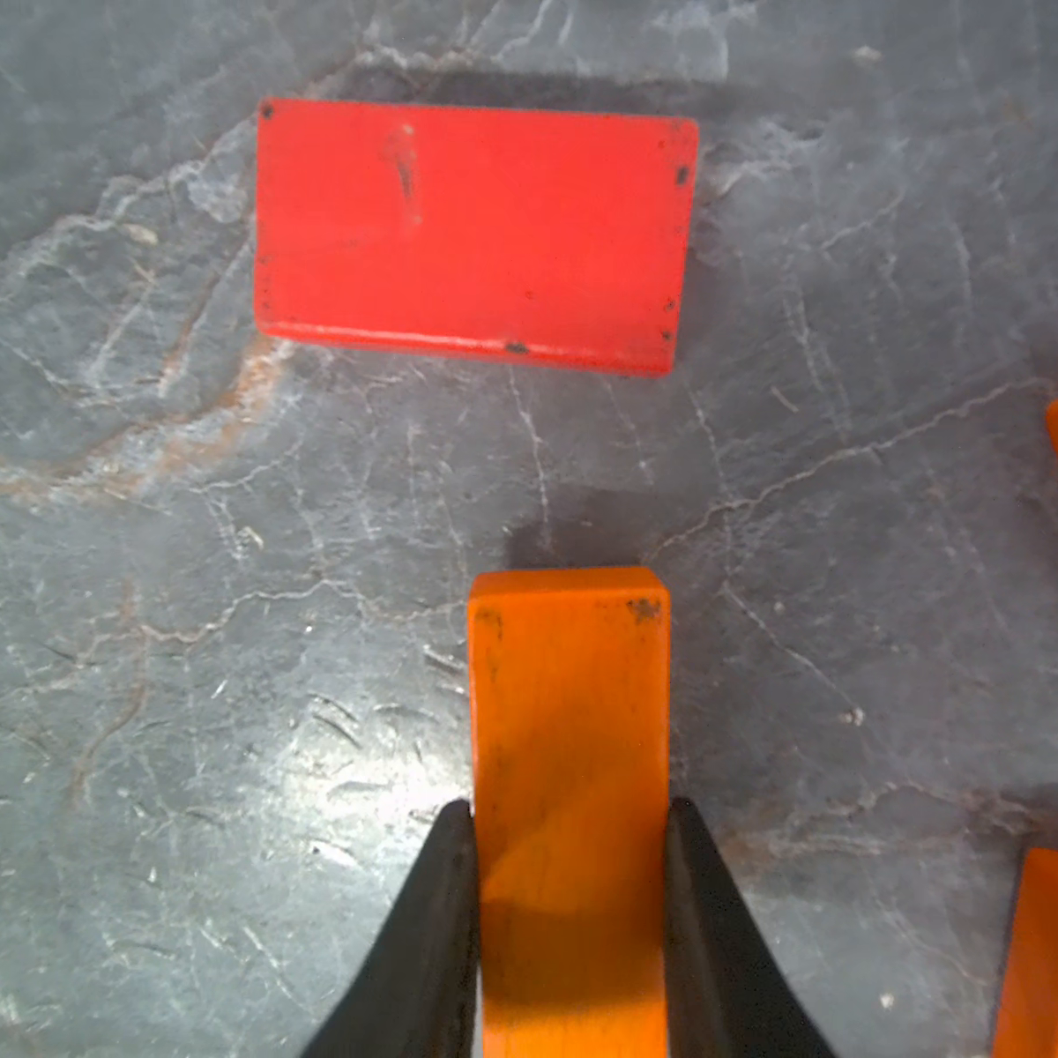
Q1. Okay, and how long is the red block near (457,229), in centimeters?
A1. 6.1

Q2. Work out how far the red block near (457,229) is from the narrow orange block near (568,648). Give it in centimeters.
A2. 5.7

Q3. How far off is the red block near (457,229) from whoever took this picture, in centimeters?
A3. 8.3

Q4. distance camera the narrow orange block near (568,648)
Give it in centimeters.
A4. 8.3

